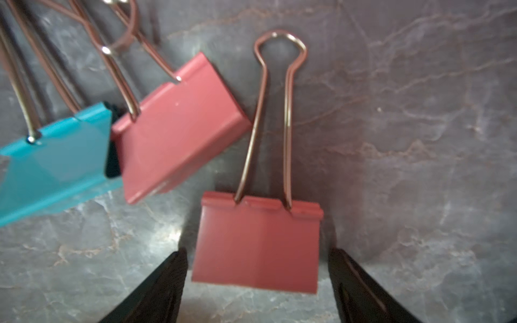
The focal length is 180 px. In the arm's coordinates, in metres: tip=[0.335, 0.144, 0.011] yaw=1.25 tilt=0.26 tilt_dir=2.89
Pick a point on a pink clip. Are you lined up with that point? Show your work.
Pink clip: pixel (257, 242)
Going straight down, the gripper lands at: (256, 258)
Error right in the picture ~ 0.001 m
Error up in the picture ~ 0.022 m
Picture right, in the arm's axes = (cos(yaw), sin(yaw)) = (cos(1.25), sin(1.25)) = (0.315, 0.949)
Picture up, in the arm's axes = (-sin(yaw), cos(yaw)) = (-0.949, 0.315)
Move = error right * picture right + error up * picture up = 0.001 * (0.315, 0.949) + 0.022 * (-0.949, 0.315) = (-0.021, 0.008) m
Target = tip + move = (0.335, 0.144) + (-0.021, 0.008) = (0.314, 0.152) m
Distance to move = sqrt((-0.021)**2 + 0.008**2) = 0.022 m
Lined up (within 0.02 m)? 0.022 >= 0.02, so no
